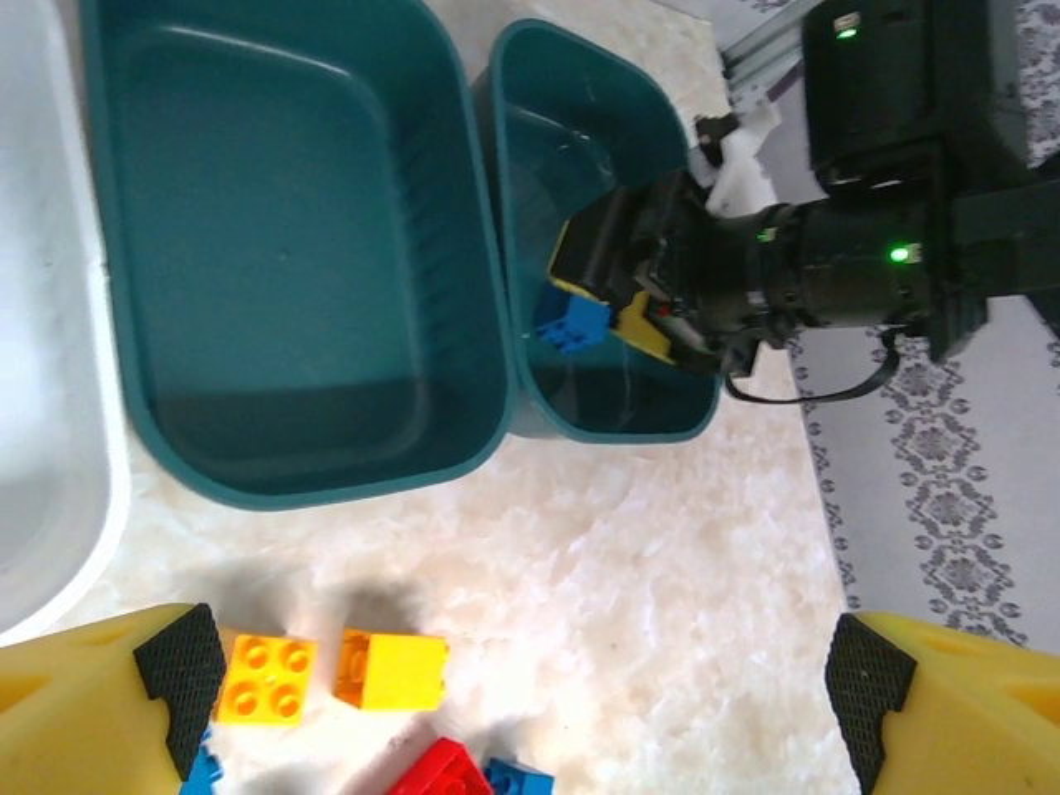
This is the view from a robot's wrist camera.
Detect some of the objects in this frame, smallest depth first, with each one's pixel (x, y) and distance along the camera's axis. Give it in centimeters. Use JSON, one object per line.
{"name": "yellow toy block", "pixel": [265, 681], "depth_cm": 24.7}
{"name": "white plastic container", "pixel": [65, 489], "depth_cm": 24.8}
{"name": "yellow toy block", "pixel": [375, 671], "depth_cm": 28.0}
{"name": "large teal plastic bin", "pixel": [300, 240], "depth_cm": 32.5}
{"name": "large teal plastic bin", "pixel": [565, 121], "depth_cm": 44.9}

